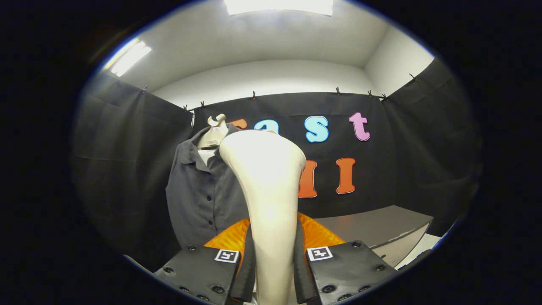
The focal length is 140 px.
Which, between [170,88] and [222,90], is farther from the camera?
[170,88]

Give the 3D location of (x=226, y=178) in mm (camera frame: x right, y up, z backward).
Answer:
(-158, -75, -429)

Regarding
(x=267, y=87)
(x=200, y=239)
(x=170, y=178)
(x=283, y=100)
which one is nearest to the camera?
(x=200, y=239)

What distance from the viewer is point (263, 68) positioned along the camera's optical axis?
2102 millimetres

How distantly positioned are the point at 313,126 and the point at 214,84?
7.209 feet

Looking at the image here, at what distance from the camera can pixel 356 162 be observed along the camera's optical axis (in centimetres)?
106.3

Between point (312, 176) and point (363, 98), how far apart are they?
1.145 m

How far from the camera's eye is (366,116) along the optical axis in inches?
43.67

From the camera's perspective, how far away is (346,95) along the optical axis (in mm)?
1191

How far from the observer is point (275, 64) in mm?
2103

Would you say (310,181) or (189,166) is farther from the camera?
(310,181)

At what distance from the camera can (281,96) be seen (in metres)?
1.277

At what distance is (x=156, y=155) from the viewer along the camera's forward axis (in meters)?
0.846

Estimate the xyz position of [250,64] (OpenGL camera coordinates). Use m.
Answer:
(-0.499, 2.165, -2.162)

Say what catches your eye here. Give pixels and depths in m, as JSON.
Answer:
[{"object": "dark shirt", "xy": [203, 190], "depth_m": 0.428}, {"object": "cream steamer", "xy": [266, 186], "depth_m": 0.115}]

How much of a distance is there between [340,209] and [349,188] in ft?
0.730

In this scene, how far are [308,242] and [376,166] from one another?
1.313 meters

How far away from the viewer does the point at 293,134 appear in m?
1.170
